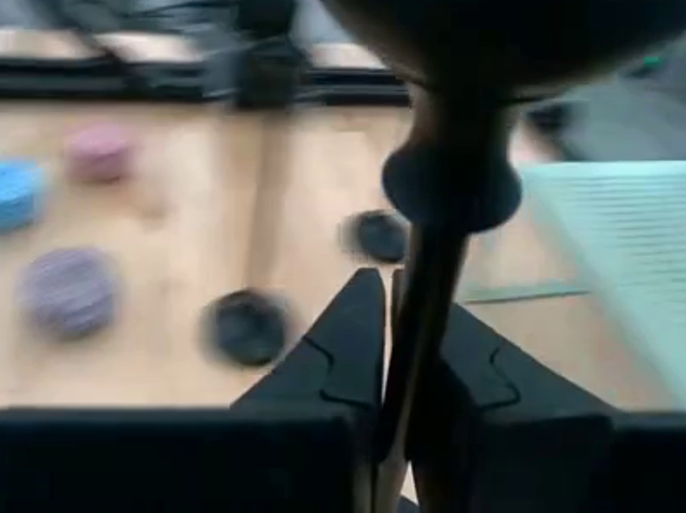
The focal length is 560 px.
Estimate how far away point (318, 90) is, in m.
0.722
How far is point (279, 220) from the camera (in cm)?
54.0
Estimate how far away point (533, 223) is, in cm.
60.3
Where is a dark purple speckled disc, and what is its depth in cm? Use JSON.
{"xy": [69, 296], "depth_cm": 38.5}
